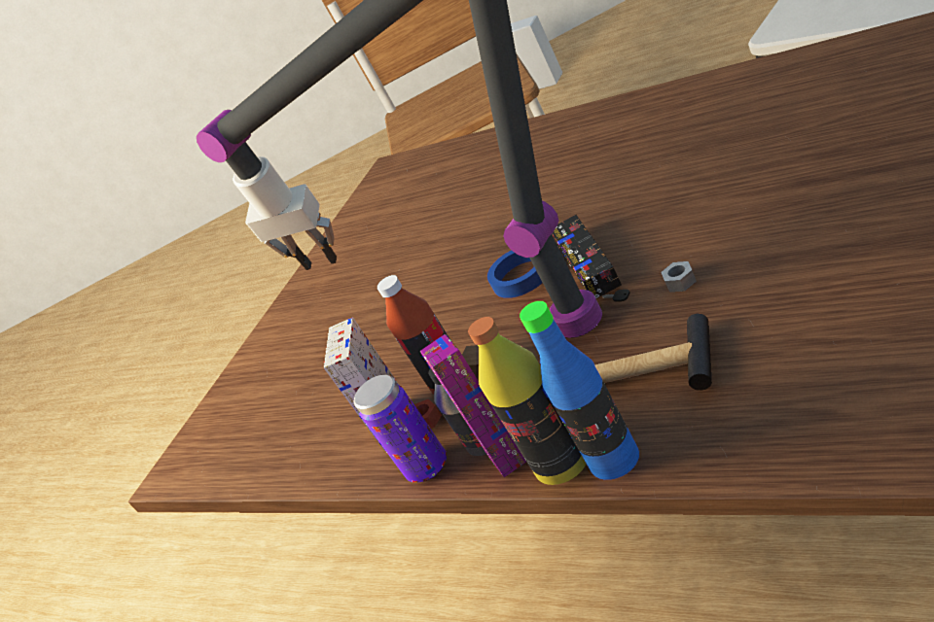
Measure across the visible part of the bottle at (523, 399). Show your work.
Real size ≈ 5.8 cm
Edge pixels: (498, 415), (543, 387)
Size in the image = √((543 - 498)² + (415 - 387)²) = 53 px
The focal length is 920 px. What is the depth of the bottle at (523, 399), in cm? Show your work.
Distance from the camera = focal length · real size / size in the image = 920 · 5.8 / 53 = 100.7 cm
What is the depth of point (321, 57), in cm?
110.7
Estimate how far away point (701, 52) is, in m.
3.23
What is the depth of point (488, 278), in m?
1.45
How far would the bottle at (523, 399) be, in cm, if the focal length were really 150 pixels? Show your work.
Distance from the camera = focal length · real size / size in the image = 150 · 5.8 / 53 = 16.4 cm
